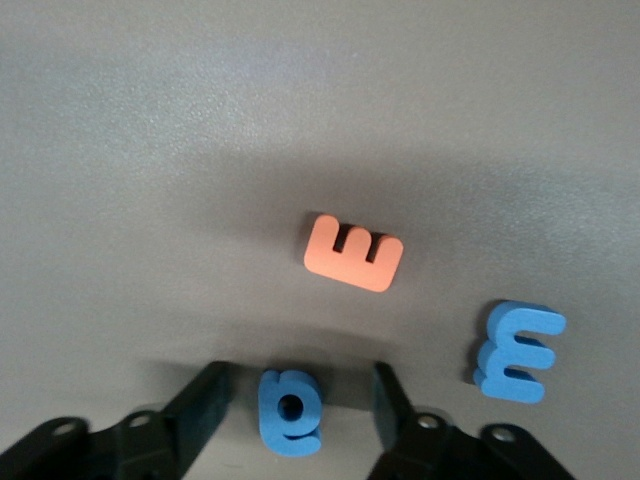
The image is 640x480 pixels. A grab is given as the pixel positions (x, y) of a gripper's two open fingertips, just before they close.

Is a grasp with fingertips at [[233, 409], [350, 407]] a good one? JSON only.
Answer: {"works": true}

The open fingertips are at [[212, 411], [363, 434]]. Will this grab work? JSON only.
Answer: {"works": true}

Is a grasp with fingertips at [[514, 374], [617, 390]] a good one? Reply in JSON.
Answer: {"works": false, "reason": "finger_hits_object"}

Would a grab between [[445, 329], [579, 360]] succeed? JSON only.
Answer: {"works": true}

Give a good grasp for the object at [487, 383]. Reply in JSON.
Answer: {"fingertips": [[453, 340], [572, 355]]}

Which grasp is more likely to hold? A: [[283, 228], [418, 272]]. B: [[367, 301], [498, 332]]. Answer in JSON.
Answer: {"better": "A", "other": "slips"}

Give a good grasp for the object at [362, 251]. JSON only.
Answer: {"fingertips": [[330, 305], [373, 196]]}

